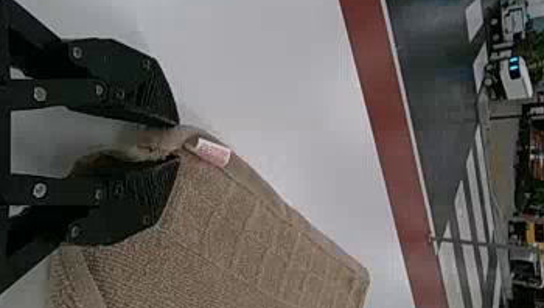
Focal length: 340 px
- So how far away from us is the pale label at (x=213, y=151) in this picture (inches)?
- 9.1in
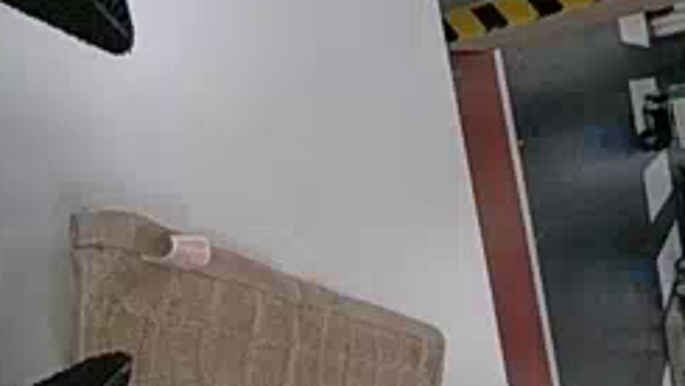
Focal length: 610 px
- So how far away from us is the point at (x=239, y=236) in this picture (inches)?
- 12.9in
